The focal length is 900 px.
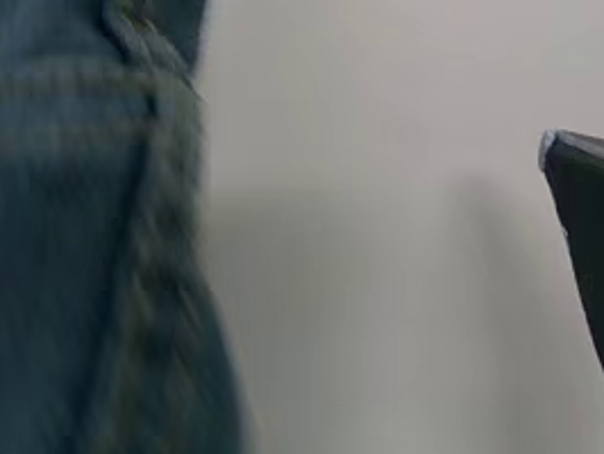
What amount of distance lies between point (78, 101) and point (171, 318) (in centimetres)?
3.0

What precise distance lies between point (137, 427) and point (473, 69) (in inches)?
2.68

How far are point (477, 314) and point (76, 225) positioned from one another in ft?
0.172

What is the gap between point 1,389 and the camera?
0.353ft

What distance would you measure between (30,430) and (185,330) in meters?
0.022

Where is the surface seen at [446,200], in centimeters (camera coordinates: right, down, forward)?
(1.9, -0.4, 12.7)

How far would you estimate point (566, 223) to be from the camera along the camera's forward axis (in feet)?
0.341

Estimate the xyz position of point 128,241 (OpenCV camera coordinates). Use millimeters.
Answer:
(-21, 2, 109)

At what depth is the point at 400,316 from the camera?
0.406 ft

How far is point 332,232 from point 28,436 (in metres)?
0.049

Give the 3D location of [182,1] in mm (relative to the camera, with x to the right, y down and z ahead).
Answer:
(-16, -31, 121)

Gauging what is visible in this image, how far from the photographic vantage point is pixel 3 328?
108 mm

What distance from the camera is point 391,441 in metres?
0.119

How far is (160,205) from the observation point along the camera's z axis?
0.110 metres

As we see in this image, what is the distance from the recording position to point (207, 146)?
13.5cm

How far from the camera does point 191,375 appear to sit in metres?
0.109

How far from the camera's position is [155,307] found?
108 millimetres
